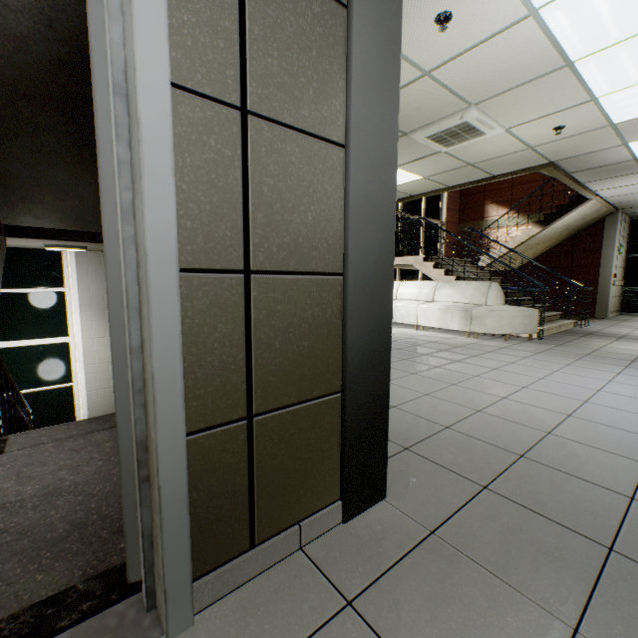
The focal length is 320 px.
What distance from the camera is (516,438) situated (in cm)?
223

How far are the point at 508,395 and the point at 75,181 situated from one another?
5095 millimetres

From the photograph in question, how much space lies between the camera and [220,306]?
1013 millimetres

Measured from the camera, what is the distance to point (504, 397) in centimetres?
303

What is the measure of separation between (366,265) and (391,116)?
65 cm

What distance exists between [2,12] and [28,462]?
3.02 meters

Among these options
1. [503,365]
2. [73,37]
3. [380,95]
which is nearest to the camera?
[380,95]

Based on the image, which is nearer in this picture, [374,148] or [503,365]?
[374,148]

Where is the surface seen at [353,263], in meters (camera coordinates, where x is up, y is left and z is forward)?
(0.23, -0.14, 1.31)

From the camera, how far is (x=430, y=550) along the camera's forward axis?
1292 millimetres

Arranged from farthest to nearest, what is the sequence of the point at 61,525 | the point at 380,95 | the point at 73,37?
the point at 73,37 → the point at 61,525 → the point at 380,95

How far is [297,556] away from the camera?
1260mm

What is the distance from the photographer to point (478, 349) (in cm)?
519

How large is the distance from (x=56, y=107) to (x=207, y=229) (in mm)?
3164

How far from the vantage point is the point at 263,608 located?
106 centimetres

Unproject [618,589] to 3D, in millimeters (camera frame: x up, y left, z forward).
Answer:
(-961, -1064, 1133)

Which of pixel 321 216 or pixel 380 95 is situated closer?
pixel 321 216

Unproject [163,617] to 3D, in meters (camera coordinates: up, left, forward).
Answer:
(-0.91, 0.47, 0.97)

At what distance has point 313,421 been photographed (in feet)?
4.26

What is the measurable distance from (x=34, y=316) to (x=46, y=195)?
118 inches

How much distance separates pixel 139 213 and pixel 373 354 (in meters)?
1.04

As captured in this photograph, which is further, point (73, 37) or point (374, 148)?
point (73, 37)

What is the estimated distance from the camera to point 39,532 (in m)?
1.37
